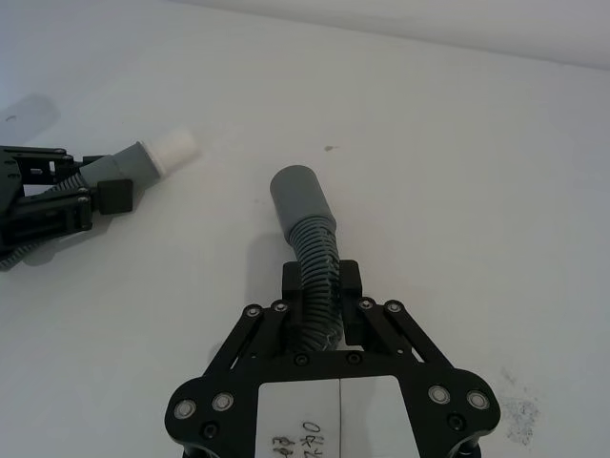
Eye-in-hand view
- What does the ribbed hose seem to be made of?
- It seems to be made of plastic.
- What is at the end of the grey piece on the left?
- a white tip
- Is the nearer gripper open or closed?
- It is closed around a grey ribbed hose.
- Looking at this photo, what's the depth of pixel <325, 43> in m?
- 0.305 m.
